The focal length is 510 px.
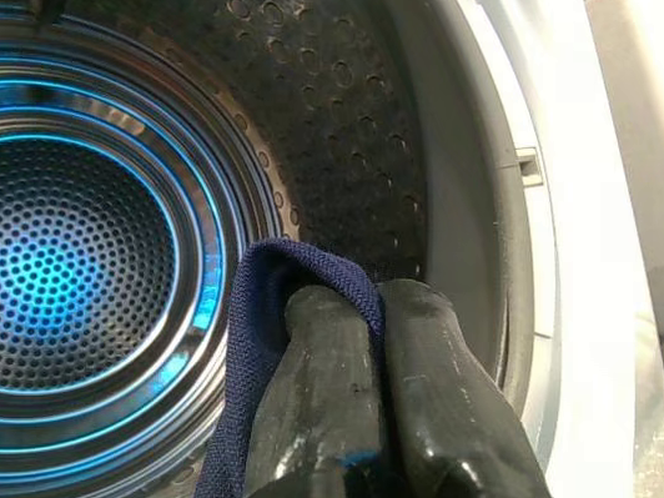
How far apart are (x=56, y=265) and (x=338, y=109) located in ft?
1.285

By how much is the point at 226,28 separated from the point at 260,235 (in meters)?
0.254

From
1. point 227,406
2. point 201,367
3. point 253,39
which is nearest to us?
point 227,406

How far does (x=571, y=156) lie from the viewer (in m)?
0.244

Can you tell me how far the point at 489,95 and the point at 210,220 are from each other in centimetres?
49.1

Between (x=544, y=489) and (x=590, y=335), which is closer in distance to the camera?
(x=544, y=489)

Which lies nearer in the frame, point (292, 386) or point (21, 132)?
point (292, 386)

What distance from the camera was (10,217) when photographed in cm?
58.8

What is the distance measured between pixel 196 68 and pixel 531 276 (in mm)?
483

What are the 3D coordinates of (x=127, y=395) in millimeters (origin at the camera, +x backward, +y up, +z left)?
(-618, -180, 251)

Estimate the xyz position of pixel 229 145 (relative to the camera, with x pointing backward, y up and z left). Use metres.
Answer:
(-0.635, 0.131, 0.130)

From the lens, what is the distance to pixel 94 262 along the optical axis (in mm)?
621

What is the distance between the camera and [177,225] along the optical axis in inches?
26.46

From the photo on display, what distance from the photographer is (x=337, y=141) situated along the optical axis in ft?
1.650

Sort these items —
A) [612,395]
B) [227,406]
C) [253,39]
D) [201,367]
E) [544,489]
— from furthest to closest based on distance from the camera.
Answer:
1. [201,367]
2. [253,39]
3. [612,395]
4. [227,406]
5. [544,489]

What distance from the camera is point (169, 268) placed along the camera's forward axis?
670 millimetres

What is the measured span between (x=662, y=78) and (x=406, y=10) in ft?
0.776

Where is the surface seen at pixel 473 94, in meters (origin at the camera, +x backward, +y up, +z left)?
(-0.250, 0.076, -0.070)

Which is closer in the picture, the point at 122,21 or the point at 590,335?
the point at 590,335

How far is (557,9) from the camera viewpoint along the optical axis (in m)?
0.243

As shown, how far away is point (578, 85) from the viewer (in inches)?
9.80

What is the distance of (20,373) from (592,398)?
59.6 cm

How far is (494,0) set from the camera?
0.243 metres
